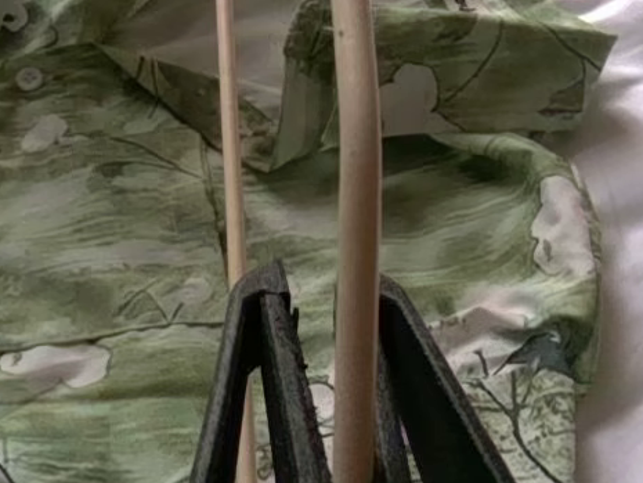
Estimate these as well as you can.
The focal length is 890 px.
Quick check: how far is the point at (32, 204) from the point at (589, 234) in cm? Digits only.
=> 22.5
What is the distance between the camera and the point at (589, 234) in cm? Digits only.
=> 34.0
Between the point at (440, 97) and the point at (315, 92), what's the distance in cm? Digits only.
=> 5.2
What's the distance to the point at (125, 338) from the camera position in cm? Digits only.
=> 33.3
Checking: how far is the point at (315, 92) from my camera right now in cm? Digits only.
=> 37.8
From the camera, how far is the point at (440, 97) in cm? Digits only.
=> 38.0
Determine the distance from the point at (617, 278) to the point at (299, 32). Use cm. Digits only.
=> 16.0
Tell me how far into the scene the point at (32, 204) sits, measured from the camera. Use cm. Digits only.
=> 37.2
